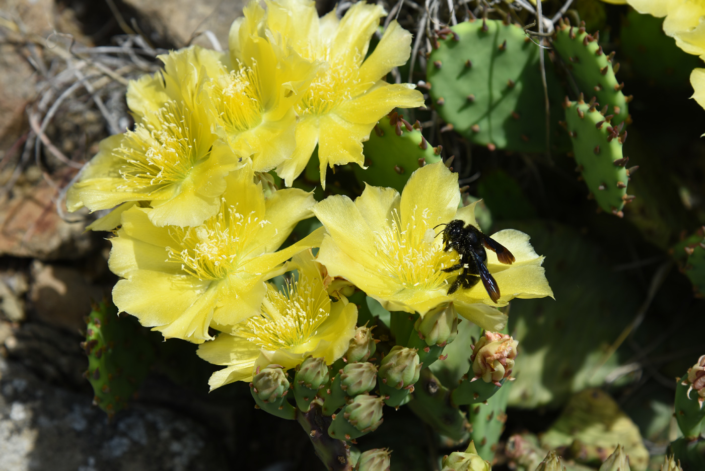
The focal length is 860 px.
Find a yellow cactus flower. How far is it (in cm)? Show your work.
Position in the image: (417, 253)
Edges: (313, 211), (552, 293)
Span in pixels = sqrt((552 - 313)**2 + (293 - 211)**2) = 253 px
Real span ~ 7.0 cm
Depth = focal length * real span / span in pixels = 860 * 7.0 / 253 = 23.8 cm
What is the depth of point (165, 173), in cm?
25.3
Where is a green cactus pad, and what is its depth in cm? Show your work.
Position in the image: (493, 86)
Edges: (443, 31), (545, 149)
Span in pixels = sqrt((545 - 443)**2 + (149 - 31)**2) = 156 px
Real span ~ 5.0 cm
Depth = focal length * real span / span in pixels = 860 * 5.0 / 156 = 27.6 cm
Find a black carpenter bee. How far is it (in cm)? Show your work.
Position in the image: (473, 256)
Edges: (452, 220), (498, 299)
Span in pixels = sqrt((498 - 452)**2 + (299 - 220)**2) = 91 px
Real span ~ 2.4 cm
Depth = focal length * real span / span in pixels = 860 * 2.4 / 91 = 22.7 cm
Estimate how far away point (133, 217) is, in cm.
24.0
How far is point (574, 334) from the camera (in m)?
0.31
